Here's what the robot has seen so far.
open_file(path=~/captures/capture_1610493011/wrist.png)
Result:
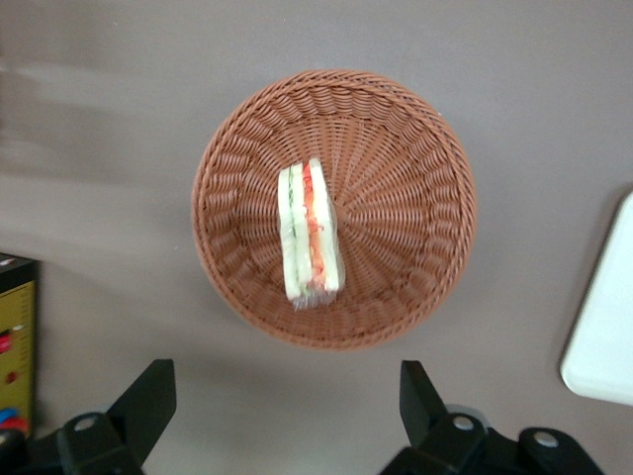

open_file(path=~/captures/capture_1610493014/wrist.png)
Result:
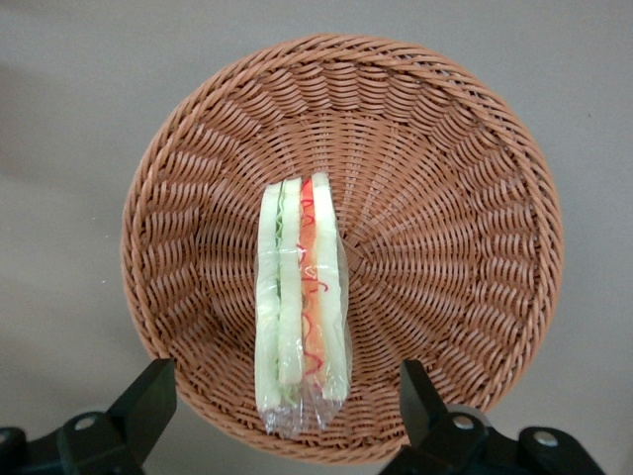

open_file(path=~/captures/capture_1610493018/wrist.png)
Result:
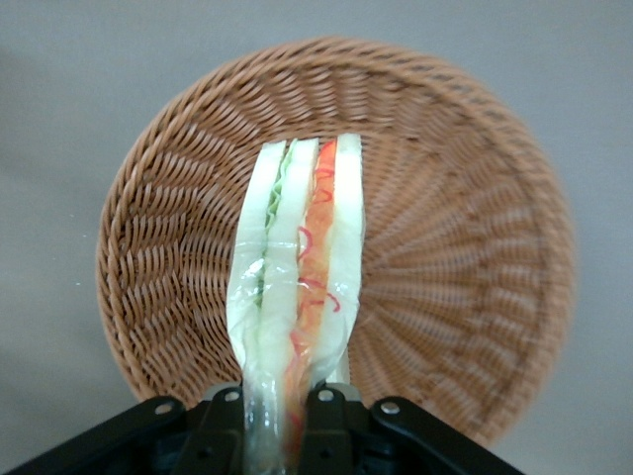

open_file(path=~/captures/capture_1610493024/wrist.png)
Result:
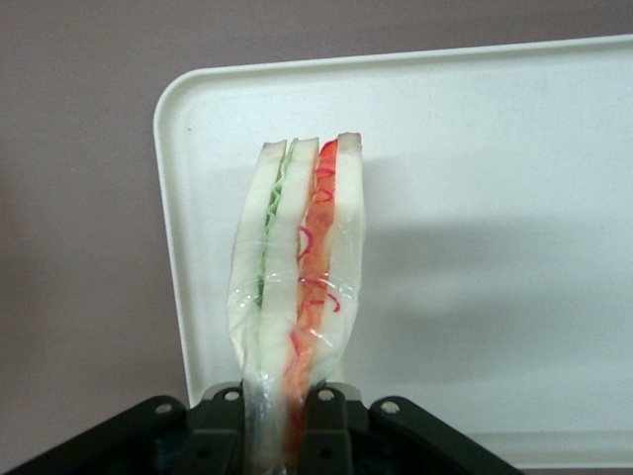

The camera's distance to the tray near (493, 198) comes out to 24 centimetres.
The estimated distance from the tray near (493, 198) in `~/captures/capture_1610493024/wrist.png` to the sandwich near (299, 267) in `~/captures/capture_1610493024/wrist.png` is 16 centimetres.
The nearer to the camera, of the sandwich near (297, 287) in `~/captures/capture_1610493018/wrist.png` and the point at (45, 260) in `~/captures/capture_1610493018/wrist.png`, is the sandwich near (297, 287) in `~/captures/capture_1610493018/wrist.png`.
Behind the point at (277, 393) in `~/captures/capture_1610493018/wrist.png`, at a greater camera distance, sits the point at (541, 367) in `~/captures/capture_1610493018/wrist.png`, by 12 centimetres.
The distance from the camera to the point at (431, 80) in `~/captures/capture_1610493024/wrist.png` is 23 centimetres.
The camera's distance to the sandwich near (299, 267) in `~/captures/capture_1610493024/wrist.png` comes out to 14 centimetres.
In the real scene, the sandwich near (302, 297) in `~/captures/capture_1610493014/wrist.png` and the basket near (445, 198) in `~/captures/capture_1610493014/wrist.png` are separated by 14 centimetres, point to point.
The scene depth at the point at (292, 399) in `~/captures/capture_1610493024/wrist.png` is 12 centimetres.
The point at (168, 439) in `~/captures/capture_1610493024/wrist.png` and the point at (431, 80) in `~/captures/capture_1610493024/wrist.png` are 22 centimetres apart.
